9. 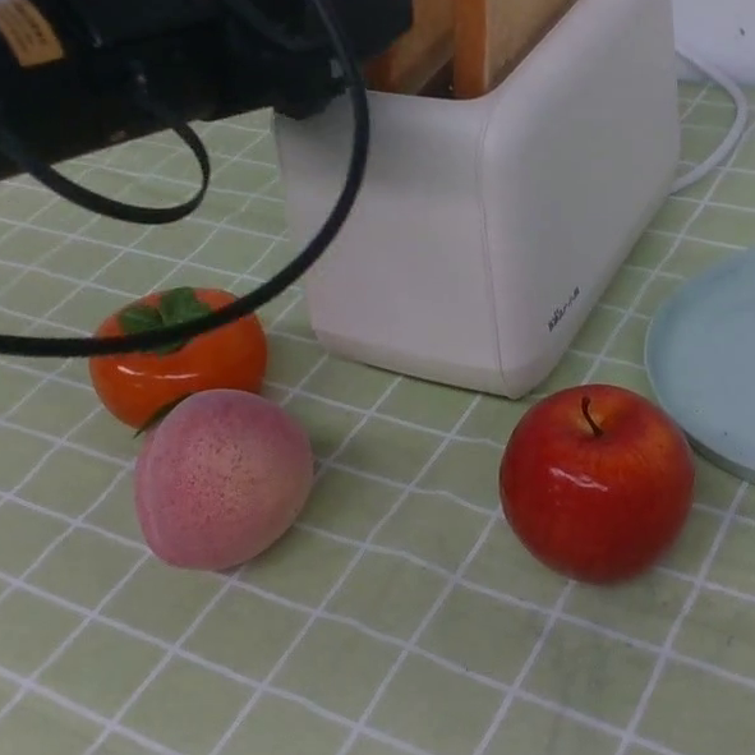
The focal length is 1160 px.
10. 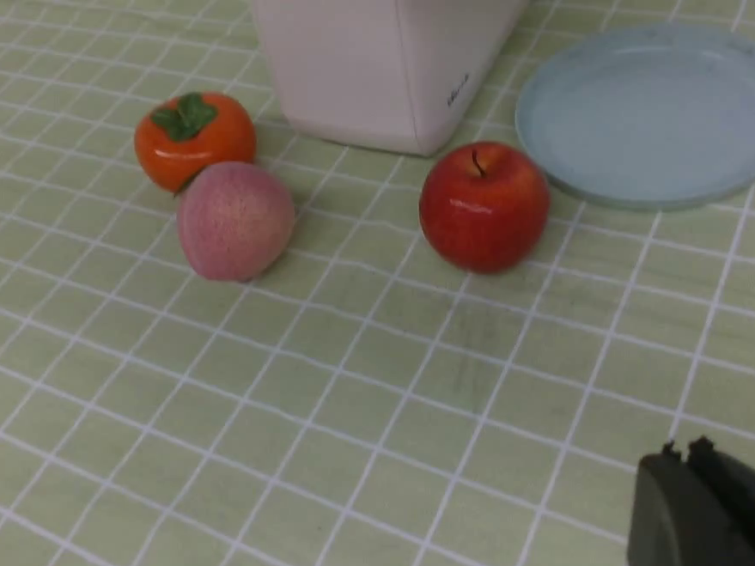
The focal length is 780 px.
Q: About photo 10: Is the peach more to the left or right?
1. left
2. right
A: 1
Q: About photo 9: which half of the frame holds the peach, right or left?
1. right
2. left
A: 2
